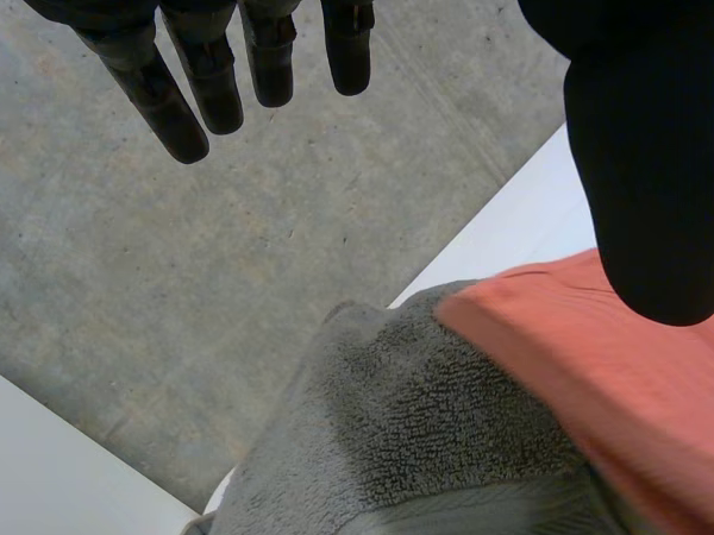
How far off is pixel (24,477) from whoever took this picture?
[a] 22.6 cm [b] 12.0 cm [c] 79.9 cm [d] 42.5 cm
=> d
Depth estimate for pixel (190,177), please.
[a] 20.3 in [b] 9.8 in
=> a
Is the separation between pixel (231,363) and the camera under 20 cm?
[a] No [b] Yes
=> a
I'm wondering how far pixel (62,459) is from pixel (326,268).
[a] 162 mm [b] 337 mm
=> b
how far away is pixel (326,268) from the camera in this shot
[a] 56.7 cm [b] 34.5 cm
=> a
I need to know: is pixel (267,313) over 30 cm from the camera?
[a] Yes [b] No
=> a
